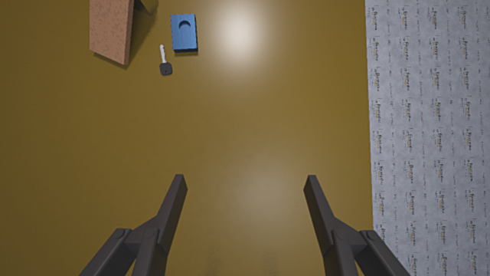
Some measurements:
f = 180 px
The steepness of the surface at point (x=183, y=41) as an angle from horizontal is 0 degrees.
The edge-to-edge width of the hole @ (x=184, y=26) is 0.02 meters.
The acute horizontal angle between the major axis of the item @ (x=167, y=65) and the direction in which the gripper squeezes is 79 degrees.
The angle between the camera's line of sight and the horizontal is 88 degrees.
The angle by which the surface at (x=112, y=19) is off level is 28 degrees.
